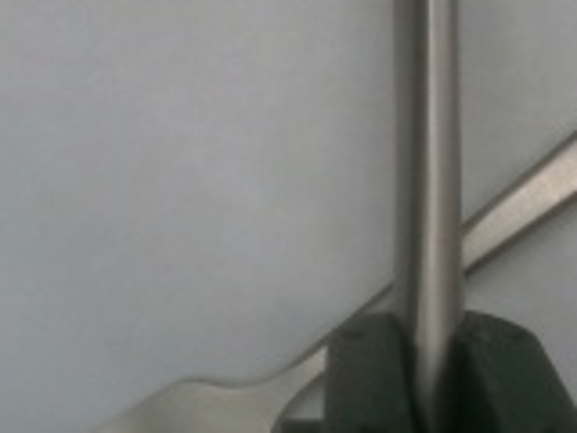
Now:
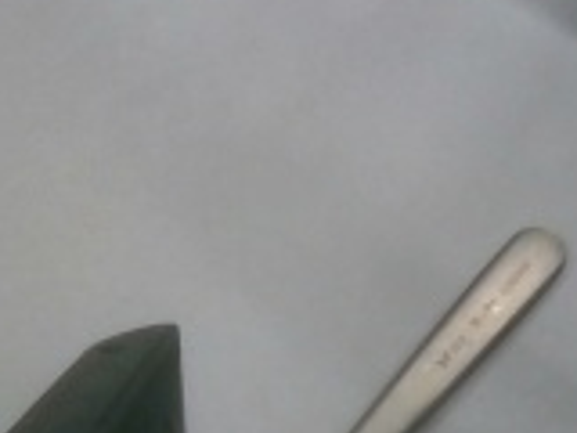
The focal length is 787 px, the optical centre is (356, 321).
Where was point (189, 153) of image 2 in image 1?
out of view
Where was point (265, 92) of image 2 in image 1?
out of view
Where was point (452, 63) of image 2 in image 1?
out of view
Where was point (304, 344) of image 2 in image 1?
out of view
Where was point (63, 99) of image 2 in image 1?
out of view
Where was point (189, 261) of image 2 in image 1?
out of view
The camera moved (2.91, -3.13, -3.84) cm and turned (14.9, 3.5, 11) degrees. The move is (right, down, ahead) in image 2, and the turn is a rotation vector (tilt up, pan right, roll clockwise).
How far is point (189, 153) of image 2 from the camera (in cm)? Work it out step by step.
Same point in image 1: out of view, so can't triangulate
Estimated depth ≈ 18.3 cm
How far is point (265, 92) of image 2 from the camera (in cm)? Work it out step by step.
Same point in image 1: out of view, so can't triangulate
Estimated depth ≈ 18.5 cm
